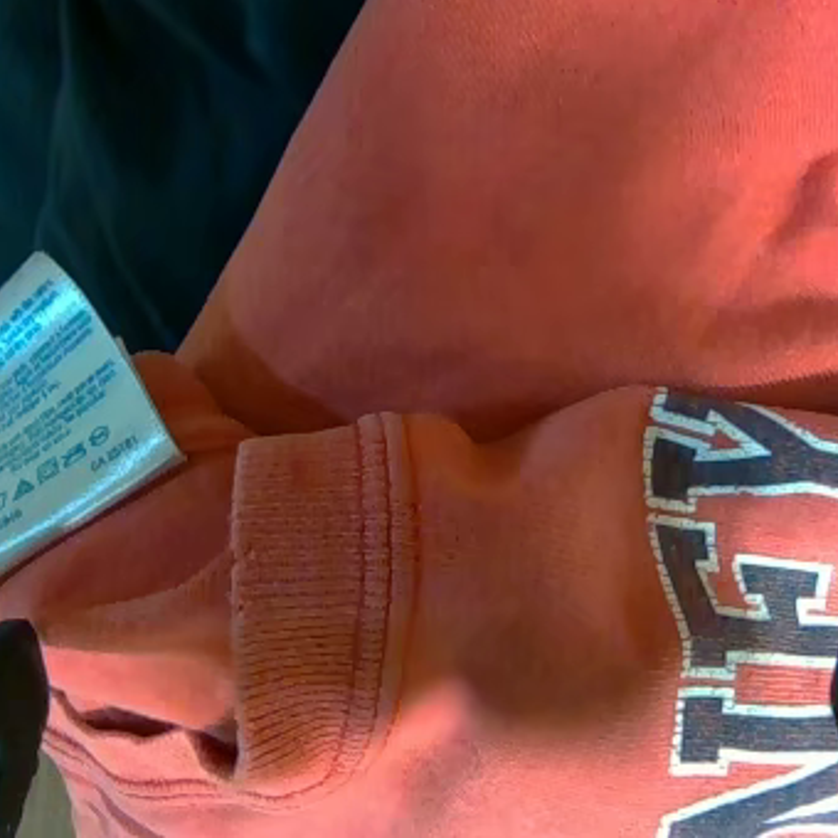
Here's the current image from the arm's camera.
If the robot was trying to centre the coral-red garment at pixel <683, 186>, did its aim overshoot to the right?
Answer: No.
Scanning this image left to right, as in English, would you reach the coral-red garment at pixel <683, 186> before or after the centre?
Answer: After.
